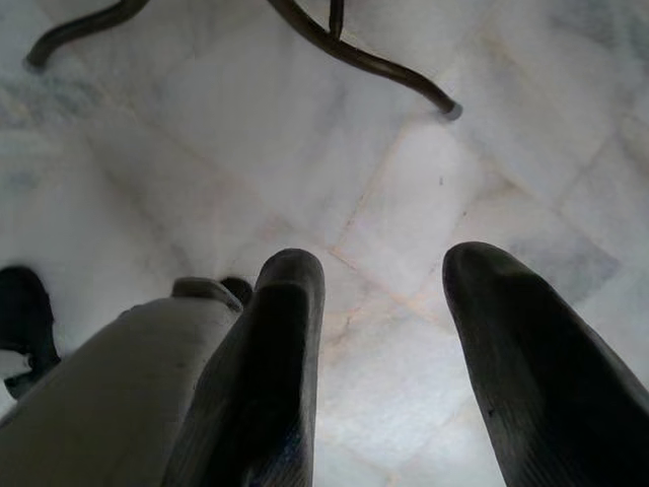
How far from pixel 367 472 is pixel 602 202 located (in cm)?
56.1

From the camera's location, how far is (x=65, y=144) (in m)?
0.605

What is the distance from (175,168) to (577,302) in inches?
25.93

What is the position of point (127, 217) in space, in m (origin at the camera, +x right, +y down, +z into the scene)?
(-0.295, -0.031, 0.610)

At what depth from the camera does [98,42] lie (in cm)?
60.6

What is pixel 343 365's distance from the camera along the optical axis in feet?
2.062

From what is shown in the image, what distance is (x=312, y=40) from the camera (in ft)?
1.541

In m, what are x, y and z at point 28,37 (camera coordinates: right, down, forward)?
(-0.434, -0.296, 0.602)

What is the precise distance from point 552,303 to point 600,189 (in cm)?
70.7

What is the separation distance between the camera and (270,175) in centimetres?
61.9

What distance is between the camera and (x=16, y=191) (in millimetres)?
604

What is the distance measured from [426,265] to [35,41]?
67.0cm

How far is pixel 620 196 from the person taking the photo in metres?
0.649

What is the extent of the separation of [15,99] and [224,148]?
0.313 meters

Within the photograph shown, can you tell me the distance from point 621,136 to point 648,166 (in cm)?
6.6

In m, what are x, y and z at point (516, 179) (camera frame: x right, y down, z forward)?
(0.300, -0.093, 0.640)

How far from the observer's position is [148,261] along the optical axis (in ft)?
2.007

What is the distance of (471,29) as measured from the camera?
632mm
